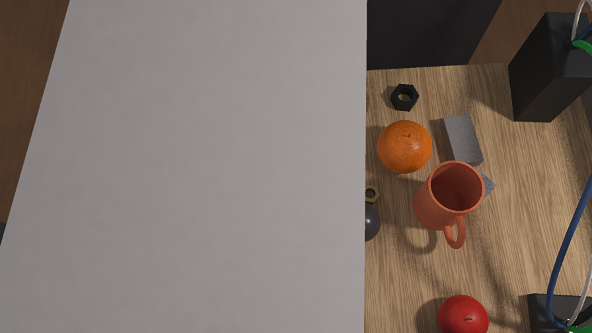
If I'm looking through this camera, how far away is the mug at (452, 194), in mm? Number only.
684

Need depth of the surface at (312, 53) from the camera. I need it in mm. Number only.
277

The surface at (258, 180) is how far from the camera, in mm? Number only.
251

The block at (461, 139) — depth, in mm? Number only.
690

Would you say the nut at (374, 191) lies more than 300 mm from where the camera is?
yes

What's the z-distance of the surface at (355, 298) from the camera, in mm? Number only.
227

